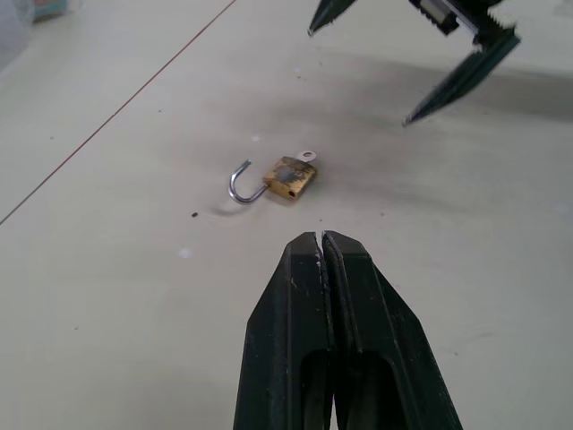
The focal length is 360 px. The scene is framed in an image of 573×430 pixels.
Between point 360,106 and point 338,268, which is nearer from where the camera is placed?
point 338,268

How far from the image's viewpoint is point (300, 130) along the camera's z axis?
0.23 m

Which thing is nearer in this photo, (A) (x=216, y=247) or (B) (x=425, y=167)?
(A) (x=216, y=247)

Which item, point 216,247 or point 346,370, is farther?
point 216,247

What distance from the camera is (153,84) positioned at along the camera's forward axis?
0.26m

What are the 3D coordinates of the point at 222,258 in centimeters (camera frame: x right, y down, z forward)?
(-3.1, 2.0, 17.2)

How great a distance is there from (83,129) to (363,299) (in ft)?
0.75

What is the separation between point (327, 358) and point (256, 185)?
0.15 meters

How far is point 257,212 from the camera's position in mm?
190

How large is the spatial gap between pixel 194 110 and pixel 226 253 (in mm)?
119

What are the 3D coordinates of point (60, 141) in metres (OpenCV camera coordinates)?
(-0.142, -0.047, 0.219)

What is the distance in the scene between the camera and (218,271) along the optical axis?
0.547 ft

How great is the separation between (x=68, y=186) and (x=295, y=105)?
15.2 centimetres

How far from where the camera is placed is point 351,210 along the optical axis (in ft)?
0.63

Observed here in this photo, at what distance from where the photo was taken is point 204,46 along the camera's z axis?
297 mm

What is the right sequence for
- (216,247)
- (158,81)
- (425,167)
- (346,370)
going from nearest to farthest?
(346,370) < (216,247) < (425,167) < (158,81)

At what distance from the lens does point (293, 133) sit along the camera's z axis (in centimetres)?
23.0

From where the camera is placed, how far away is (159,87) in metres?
0.26

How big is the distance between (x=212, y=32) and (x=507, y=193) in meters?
0.27

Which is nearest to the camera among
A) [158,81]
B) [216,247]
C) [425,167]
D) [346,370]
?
[346,370]

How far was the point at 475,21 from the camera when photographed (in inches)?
7.44

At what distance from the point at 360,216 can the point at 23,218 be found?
0.18 meters

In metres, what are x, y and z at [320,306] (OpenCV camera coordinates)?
(0.006, 0.017, 0.065)
